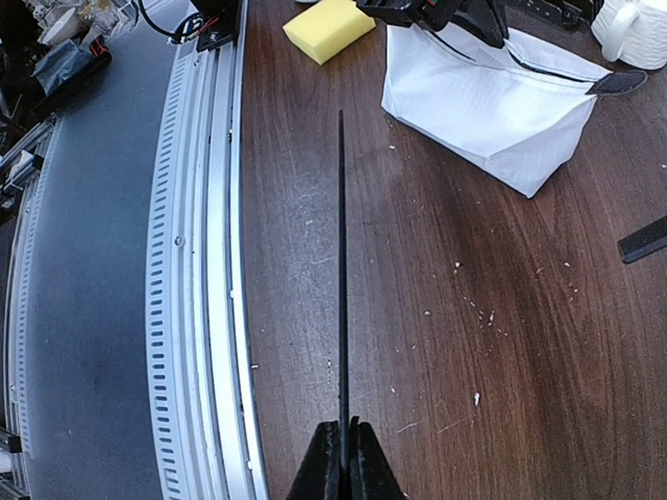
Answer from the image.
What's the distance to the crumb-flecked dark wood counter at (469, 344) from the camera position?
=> Depth: 246 mm.
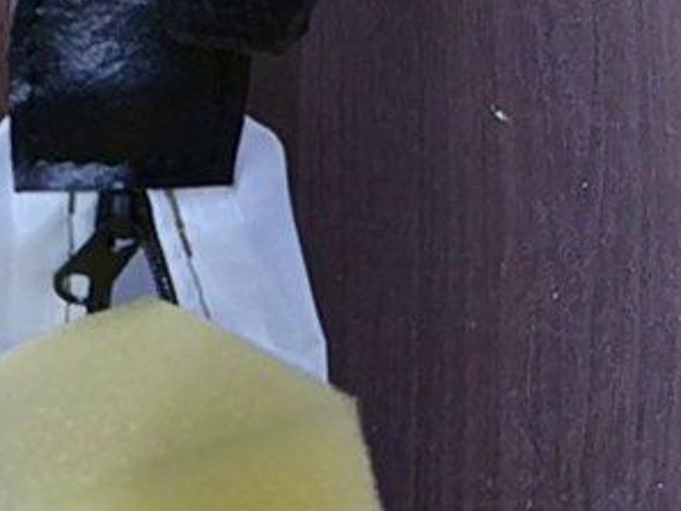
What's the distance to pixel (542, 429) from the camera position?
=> Depth: 294 mm.
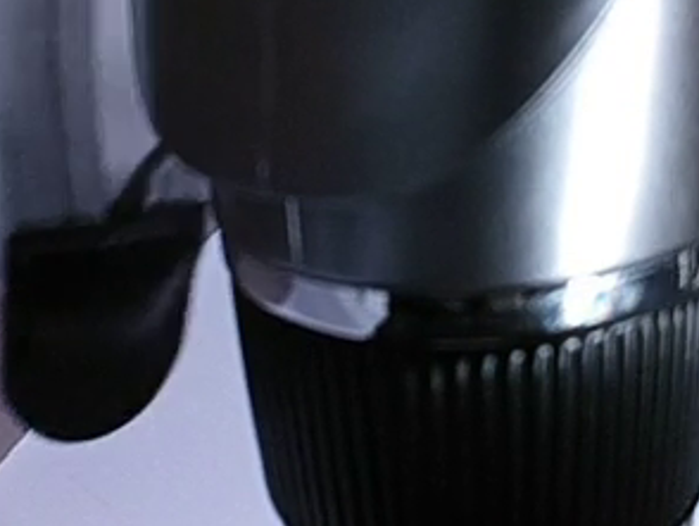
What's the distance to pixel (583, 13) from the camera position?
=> Depth: 43 mm.
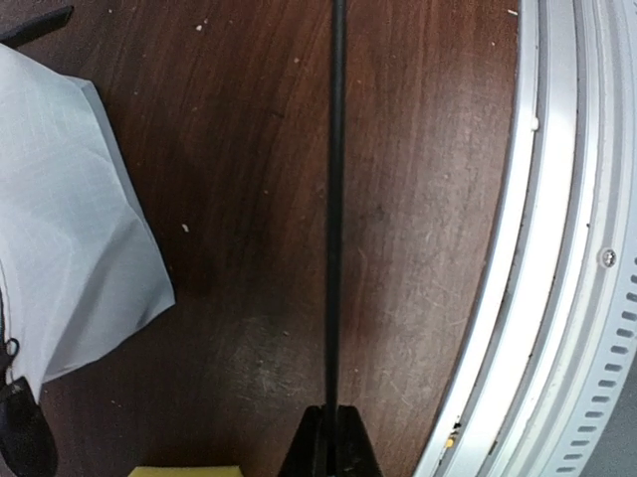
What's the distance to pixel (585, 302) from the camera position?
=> Depth: 149 mm.
